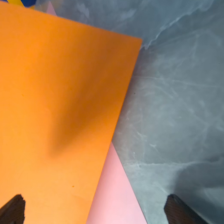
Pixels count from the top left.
1. How far is the orange sheet at (27, 94) in front of your fingers, counting only the direction they point? Report lengths in inches. Roughly is fine.
It's 2 in.
2. how much up/down does the arm need to go, in the gripper's own frame, to face the orange sheet at (27, 94) straight on
Report lengths in inches. Roughly is fine.
2 in up.
3. Does the orange sheet at (27, 94) appear on the left or right relative to the tool tip?
The answer is left.
